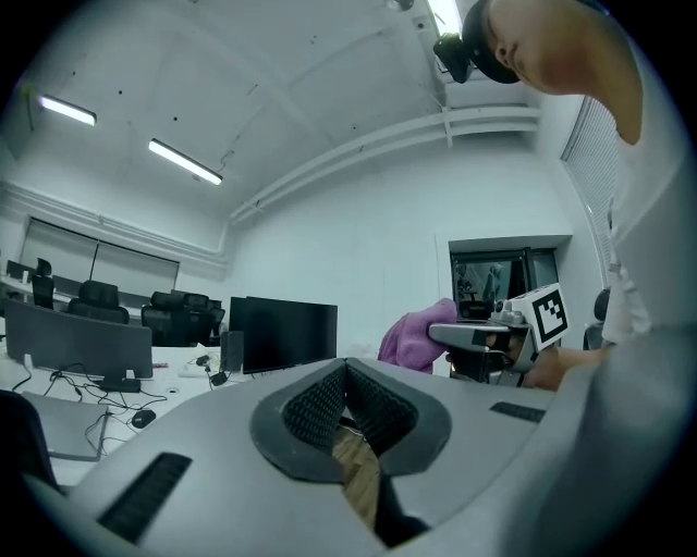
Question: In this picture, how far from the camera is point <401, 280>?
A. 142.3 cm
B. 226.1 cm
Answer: A

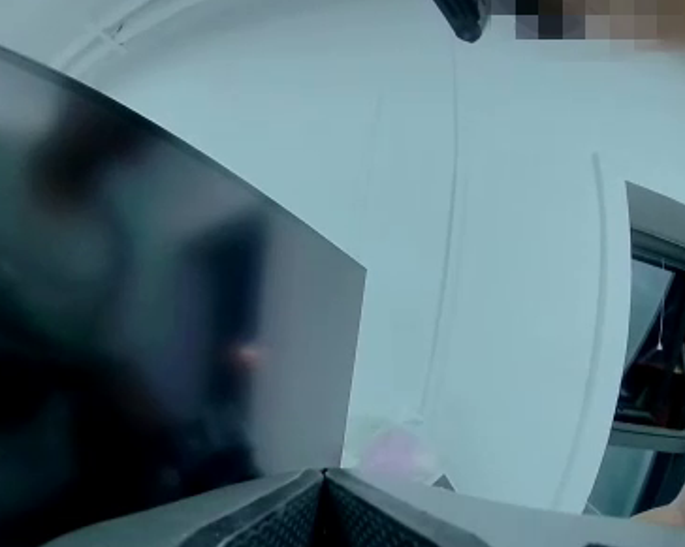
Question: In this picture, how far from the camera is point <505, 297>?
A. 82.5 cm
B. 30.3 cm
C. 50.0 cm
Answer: A

